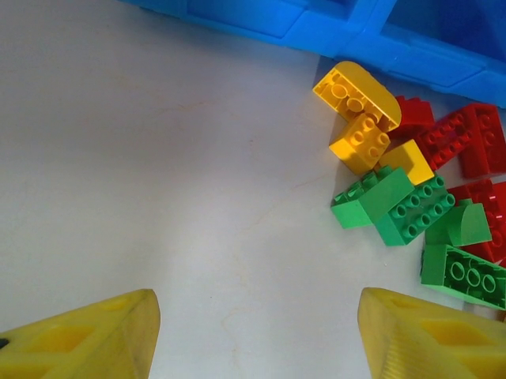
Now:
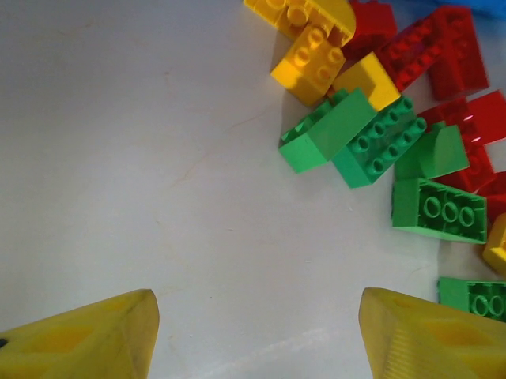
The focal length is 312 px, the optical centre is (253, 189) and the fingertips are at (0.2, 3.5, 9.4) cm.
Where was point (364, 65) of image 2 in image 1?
[406, 148]
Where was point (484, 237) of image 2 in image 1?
[504, 304]
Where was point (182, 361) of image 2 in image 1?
[241, 372]
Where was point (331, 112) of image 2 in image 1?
[378, 184]
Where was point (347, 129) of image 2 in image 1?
[390, 199]
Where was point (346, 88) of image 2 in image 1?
[390, 165]
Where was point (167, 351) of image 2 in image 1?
[230, 363]
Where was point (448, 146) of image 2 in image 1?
[474, 220]
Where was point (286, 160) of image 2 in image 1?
[336, 217]
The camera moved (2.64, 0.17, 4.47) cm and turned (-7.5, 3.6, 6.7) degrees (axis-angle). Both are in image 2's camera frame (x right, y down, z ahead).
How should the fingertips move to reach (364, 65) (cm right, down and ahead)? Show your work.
Same point in image 1: (406, 148)
Lens distortion: small
Corrected for the turn = (406, 148) rotated by (7.5, -3.6, -6.7) degrees = (378, 91)
Disparity in y = 91 - 65 = 26 px
Pixels from centre = 91 - 189 = -98 px
Depth = (focal length * move down - pixels from centre * move ahead) / disparity = (312 * 0.17 - (-98) * 4.47) / 26 = (53.04 - (-438.06)) / 26 = 491.1 / 26 = 18.9 cm
Right of the camera = (x - centre x) * depth / focal length = (364 - 253) * 18.9 / 312 = 6.7 cm
Down from the camera = (y - centre y) * depth / focal length = (65 - 189) * 18.9 / 312 = -7.5 cm
Offset = (right, down, depth) - fingertips = (6.7, -7.5, 18.9) - (0.2, 3.5, 9.4) = (6.5, -11.0, 9.5) cm
Between the fingers? no
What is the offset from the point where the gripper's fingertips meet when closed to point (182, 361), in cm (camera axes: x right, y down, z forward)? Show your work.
Same point in image 1: (241, 372)
Lens distortion: small
Corrected for the turn = (241, 372) rotated by (7.5, -3.6, -6.7) degrees = (241, 322)
Disparity in x = 241 - 182 = 59 px
Pixels from centre = 241 - 253 = -12 px
Depth = (focal length * move right - pixels from centre * move ahead) / disparity = (312 * 2.64 - (-12) * 4.47) / 59 = (823.68 - (-53.64)) / 59 = 877.32 / 59 = 14.9 cm
Right of the camera = (x - centre x) * depth / focal length = (182 - 253) * 14.9 / 312 = -3.4 cm
Down from the camera = (y - centre y) * depth / focal length = (361 - 189) * 14.9 / 312 = 8.2 cm
Offset = (right, down, depth) - fingertips = (-3.4, 8.2, 14.9) - (0.2, 3.5, 9.4) = (-3.6, 4.7, 5.5) cm
Between the fingers? no
